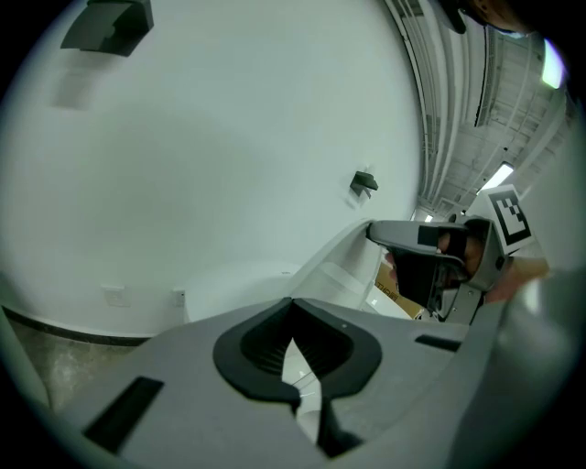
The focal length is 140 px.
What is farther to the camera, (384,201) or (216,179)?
(384,201)

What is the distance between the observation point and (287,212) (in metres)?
0.53

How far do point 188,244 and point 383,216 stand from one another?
169.8cm

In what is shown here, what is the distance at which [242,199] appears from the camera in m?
0.40

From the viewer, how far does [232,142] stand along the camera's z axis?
1.007 ft

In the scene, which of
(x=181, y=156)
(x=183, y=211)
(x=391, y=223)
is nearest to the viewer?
(x=391, y=223)

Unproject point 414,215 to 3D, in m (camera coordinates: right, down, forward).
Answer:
(4.289, -0.530, 3.934)

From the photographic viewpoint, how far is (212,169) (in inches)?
12.22

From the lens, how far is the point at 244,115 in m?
0.29

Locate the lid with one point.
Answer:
[334,267]

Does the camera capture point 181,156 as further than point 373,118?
No

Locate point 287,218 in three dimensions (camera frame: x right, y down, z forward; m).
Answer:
(-0.019, -0.049, 0.546)

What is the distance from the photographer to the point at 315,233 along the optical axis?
70.7cm

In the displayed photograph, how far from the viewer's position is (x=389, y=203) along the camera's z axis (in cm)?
136.6

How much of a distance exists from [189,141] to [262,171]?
8.50 inches

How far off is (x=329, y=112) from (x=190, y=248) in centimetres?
68.0

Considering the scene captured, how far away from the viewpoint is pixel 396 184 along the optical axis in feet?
4.13

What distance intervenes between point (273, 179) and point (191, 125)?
0.903 ft
